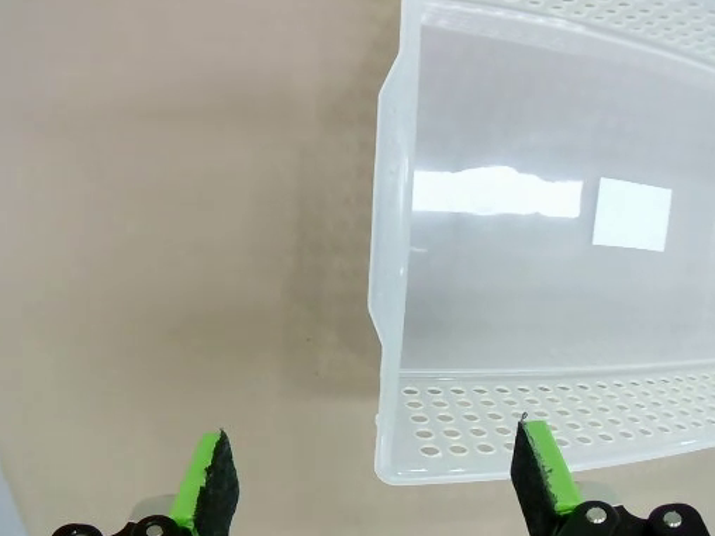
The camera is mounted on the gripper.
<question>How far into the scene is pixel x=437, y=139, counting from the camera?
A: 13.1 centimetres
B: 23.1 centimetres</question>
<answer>B: 23.1 centimetres</answer>
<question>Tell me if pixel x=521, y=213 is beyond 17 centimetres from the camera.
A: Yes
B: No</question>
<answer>A: Yes</answer>
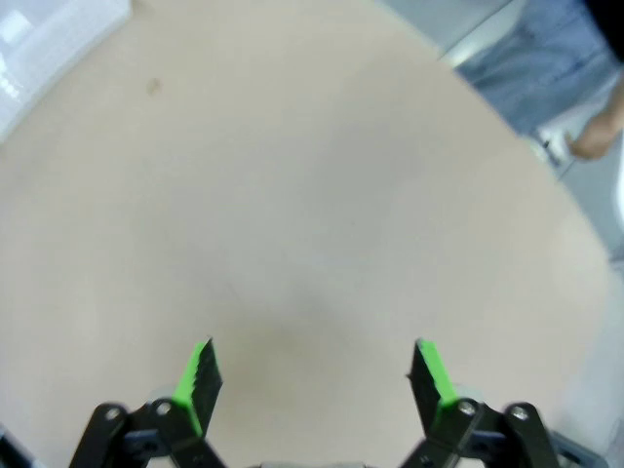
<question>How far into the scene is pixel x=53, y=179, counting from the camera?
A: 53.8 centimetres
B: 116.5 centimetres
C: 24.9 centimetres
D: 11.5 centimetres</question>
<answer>C: 24.9 centimetres</answer>
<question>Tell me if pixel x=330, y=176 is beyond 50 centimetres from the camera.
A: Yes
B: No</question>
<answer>B: No</answer>
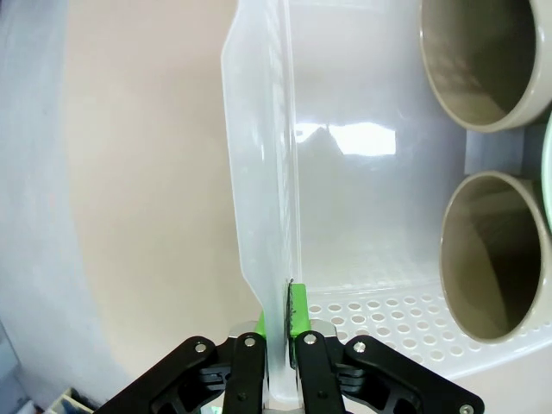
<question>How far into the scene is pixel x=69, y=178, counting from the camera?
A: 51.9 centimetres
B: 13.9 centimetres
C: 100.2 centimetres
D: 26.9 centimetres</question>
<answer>D: 26.9 centimetres</answer>
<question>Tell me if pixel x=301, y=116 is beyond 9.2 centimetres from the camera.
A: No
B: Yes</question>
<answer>B: Yes</answer>
